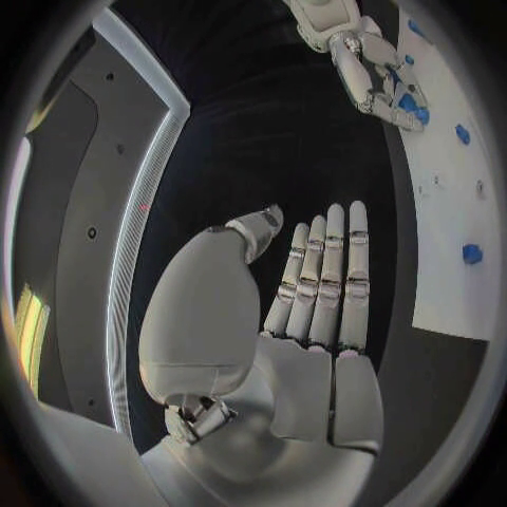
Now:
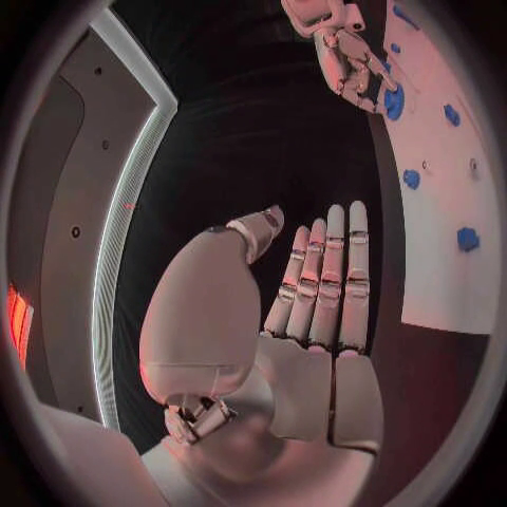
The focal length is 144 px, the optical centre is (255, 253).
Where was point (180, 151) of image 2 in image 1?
[194, 154]
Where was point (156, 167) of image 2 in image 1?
[171, 170]
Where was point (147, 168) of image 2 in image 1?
[161, 171]
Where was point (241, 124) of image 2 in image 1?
[254, 126]
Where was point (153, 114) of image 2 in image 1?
[166, 118]
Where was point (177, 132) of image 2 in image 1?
[191, 135]
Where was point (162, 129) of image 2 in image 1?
[175, 132]
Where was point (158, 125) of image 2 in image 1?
[172, 128]
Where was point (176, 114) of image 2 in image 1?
[189, 118]
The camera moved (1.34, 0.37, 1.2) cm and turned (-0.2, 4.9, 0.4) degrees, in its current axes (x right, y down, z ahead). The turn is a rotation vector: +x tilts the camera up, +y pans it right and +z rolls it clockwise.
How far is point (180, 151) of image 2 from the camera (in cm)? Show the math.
Match in image 1: (194, 154)
Lens distortion: too large to triangulate
Estimated depth: about 86.5 cm
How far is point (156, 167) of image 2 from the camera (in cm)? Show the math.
Match in image 1: (171, 170)
Lens distortion: too large to triangulate
Estimated depth: about 91.9 cm
